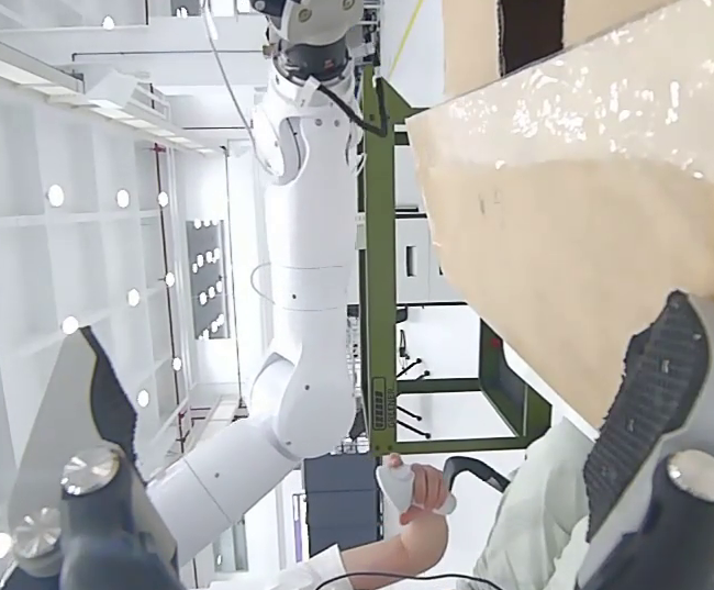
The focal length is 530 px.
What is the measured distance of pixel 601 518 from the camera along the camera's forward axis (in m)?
0.07

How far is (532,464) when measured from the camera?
0.85 meters

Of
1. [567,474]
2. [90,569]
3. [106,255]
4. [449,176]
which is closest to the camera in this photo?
[90,569]

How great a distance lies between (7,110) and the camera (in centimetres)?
484.1

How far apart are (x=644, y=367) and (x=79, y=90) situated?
6185 mm

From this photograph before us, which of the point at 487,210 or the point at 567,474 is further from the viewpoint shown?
the point at 567,474

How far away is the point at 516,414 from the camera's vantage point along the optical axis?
112.7cm

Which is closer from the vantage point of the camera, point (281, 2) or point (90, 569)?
point (90, 569)

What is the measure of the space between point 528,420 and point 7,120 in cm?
552.1

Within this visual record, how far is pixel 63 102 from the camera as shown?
5.56 metres

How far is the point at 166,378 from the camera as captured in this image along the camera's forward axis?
7294 mm

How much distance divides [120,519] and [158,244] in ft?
25.24

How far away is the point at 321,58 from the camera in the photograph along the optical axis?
17.58 inches

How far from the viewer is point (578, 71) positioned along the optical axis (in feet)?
0.42

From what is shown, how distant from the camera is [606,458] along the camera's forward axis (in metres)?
0.08

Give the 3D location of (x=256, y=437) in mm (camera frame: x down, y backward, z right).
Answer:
(157, -585, -114)

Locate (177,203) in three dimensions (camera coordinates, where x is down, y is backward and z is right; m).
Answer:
(-1.235, -7.171, -2.441)

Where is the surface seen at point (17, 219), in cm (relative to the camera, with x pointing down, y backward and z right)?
(-70.3, -492.0, -314.7)

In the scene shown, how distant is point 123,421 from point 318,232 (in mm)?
448

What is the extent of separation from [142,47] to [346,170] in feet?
19.04

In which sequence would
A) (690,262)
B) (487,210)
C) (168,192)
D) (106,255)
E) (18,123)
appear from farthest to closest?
1. (168,192)
2. (106,255)
3. (18,123)
4. (487,210)
5. (690,262)

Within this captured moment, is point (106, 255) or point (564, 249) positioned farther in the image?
point (106, 255)

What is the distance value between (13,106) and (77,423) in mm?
6022
